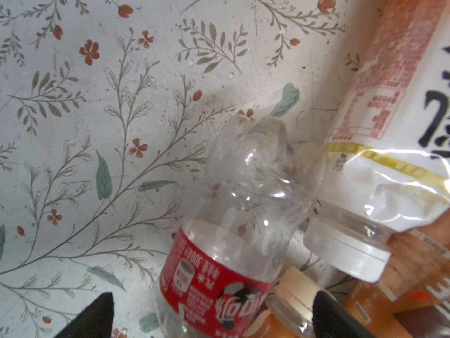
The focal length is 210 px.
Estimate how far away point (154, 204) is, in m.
0.163
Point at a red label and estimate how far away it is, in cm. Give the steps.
Pixel: (216, 299)
Opposite edges: (164, 264), (252, 316)
Size in the image = √((252 − 164)² + (316 − 264)²) = 102 px
Real size ≈ 5.0 cm
Distance from the camera = focal length × real size / size in the image = 210 × 5.0 / 102 = 10.3 cm
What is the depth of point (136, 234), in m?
0.165
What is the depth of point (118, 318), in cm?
16.9
